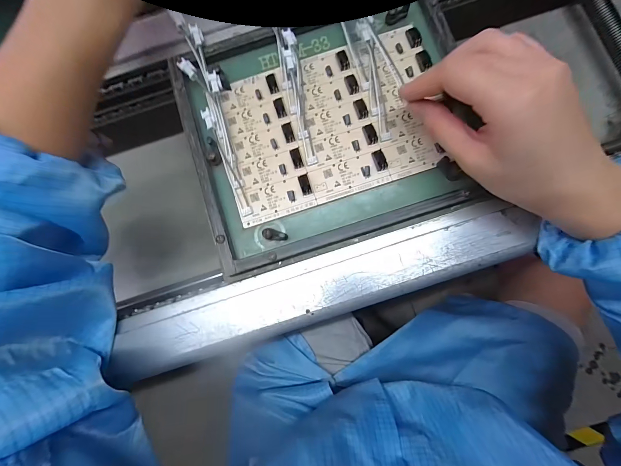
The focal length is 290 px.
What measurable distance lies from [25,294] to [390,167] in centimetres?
25.6

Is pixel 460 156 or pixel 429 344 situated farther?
pixel 429 344

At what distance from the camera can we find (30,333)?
178mm

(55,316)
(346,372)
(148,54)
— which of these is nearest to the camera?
(55,316)

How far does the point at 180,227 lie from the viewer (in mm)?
389

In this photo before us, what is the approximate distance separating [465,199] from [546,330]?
1.276 feet

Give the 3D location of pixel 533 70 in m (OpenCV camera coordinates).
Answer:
(0.119, -0.087, 0.155)

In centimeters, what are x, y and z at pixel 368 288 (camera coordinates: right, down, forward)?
(4.4, 4.2, 22.5)

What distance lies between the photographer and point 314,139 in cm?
25.1

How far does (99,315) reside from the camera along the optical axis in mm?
217

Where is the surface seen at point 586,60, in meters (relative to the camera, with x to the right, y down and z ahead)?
(0.326, -0.204, 0.345)

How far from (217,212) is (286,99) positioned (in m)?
0.12

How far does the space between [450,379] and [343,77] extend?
40.8 centimetres

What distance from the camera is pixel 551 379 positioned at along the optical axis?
42.7 centimetres

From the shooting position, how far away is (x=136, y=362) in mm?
229

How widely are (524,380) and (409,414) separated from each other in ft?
0.83

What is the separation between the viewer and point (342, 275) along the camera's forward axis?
228mm

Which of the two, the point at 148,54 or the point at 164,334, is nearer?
the point at 164,334

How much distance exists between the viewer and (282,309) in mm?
225

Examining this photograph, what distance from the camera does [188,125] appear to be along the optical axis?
250 millimetres

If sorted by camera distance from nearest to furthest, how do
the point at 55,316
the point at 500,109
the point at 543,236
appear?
the point at 500,109, the point at 55,316, the point at 543,236

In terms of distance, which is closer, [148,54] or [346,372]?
[148,54]

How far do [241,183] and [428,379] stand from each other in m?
0.36
